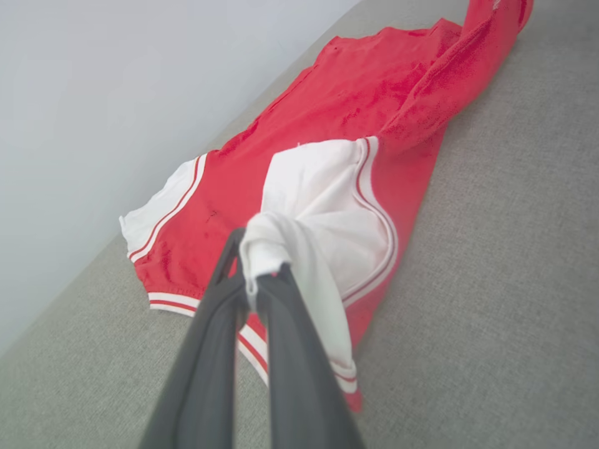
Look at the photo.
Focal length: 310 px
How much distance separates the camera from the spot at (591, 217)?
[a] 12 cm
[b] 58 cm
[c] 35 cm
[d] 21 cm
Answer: d
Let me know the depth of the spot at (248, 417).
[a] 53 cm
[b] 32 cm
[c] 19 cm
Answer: c
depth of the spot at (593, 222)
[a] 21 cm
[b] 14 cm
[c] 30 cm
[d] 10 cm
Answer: a
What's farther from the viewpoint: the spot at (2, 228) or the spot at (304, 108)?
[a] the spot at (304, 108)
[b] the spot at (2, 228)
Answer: b
